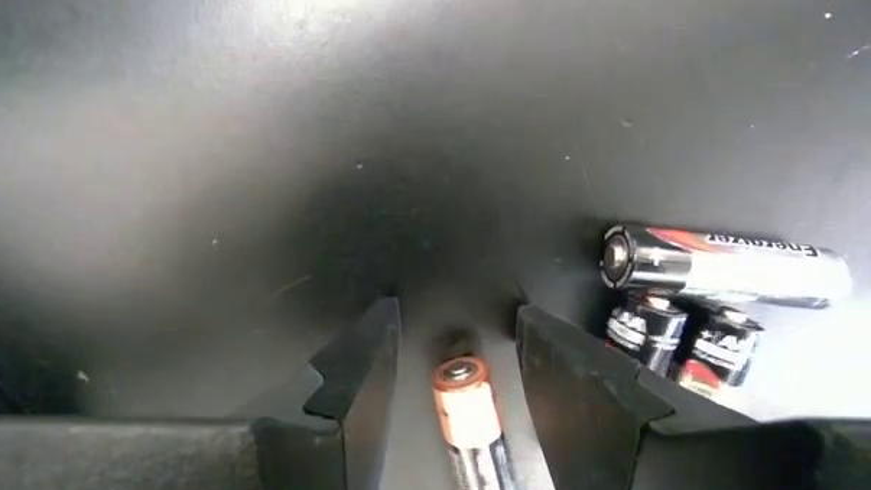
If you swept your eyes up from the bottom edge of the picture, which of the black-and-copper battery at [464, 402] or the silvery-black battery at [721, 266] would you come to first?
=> The black-and-copper battery.
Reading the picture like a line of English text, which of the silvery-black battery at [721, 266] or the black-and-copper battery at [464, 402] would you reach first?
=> The black-and-copper battery.
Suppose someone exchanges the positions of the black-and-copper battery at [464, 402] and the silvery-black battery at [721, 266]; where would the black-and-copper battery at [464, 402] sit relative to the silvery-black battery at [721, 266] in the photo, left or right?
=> Right.
